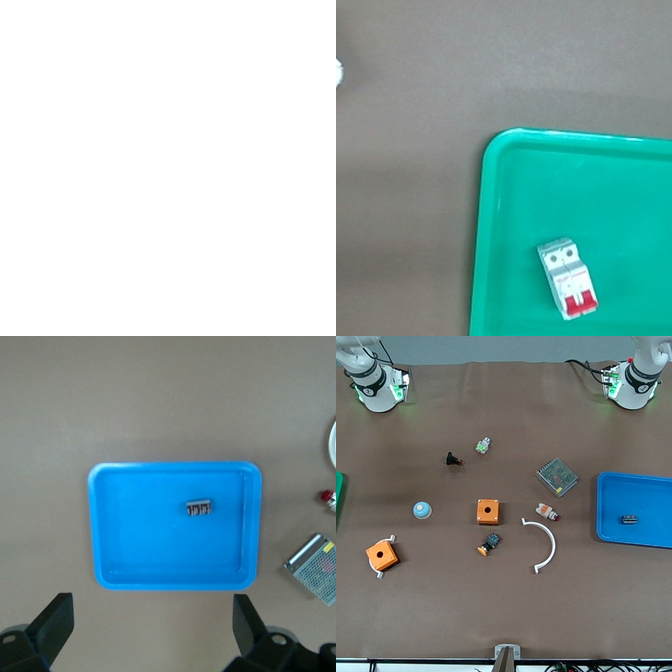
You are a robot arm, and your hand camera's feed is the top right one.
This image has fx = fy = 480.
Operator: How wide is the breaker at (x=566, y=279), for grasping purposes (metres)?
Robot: I'd put it at 0.04 metres.
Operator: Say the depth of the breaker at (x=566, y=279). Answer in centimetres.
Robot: Somewhere near 47 centimetres.
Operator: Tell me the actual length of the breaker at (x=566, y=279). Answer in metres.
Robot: My estimate is 0.08 metres.
